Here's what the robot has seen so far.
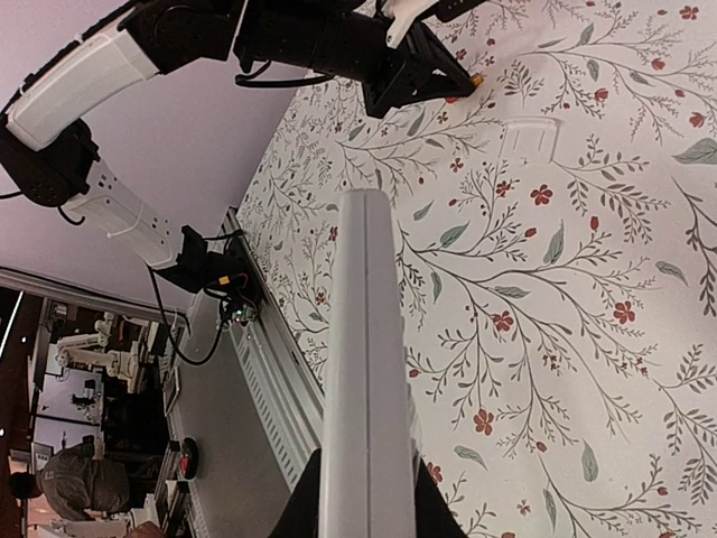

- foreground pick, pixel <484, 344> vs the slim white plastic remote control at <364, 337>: the slim white plastic remote control at <364, 337>
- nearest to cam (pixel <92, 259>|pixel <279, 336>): pixel <279, 336>
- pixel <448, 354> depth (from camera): 0.288 meters
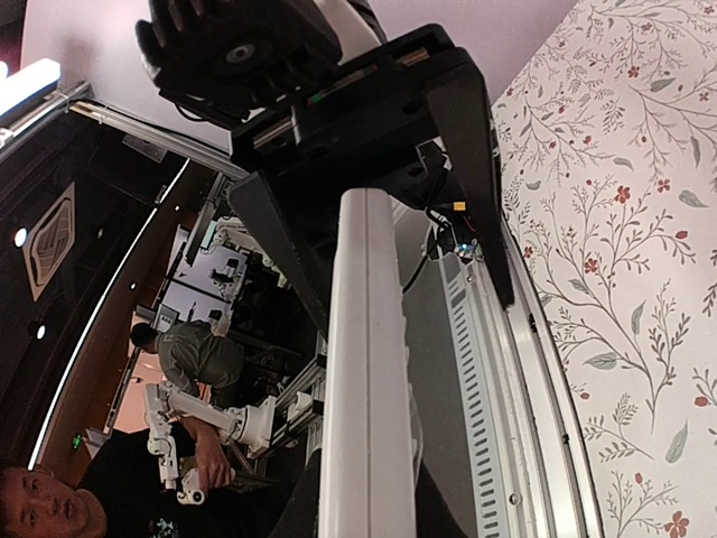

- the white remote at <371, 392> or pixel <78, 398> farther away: pixel <78, 398>
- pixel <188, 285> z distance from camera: 3.688 meters
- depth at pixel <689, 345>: 0.200 meters
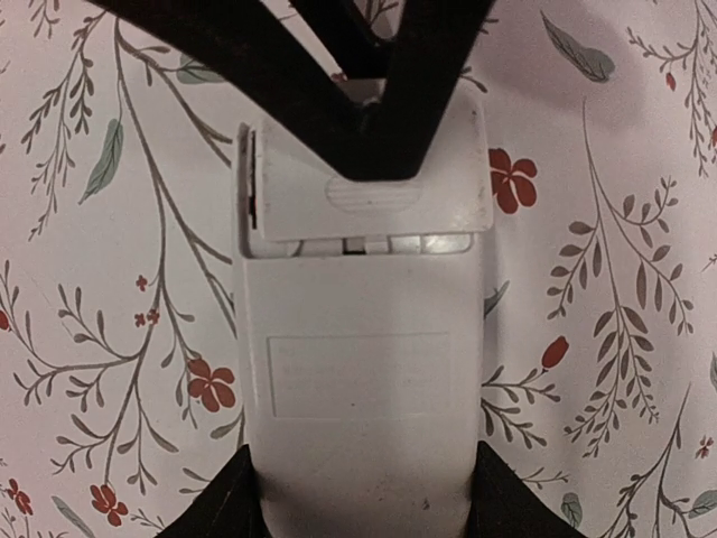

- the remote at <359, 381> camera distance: 0.076 meters
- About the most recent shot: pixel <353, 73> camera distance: 0.084 meters
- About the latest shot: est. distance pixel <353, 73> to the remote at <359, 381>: 0.070 meters
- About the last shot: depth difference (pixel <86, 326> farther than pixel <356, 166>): 0.027 meters
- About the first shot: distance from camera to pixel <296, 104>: 0.655 meters
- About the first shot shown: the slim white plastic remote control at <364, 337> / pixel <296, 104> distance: 0.667 meters
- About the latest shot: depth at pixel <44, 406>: 0.097 meters
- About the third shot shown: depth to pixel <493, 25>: 0.089 meters
